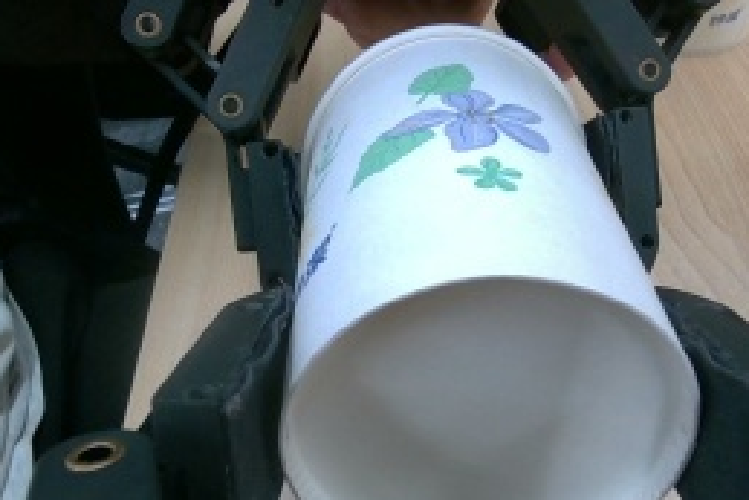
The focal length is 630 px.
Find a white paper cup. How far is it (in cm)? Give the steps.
Location: (484, 437)
Edge pixels: (291, 384), (626, 233)
Apparent size = √((626 - 291)² + (384 - 233)²) = 367 px
True size ≈ 4.6 cm
Distance from the camera = focal length · true size / apparent size = 630 · 4.6 / 367 = 7.9 cm
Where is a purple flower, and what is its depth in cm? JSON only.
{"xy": [475, 119], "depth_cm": 8.8}
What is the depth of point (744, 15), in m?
0.305
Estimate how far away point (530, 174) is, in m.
0.080
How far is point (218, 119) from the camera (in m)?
0.130
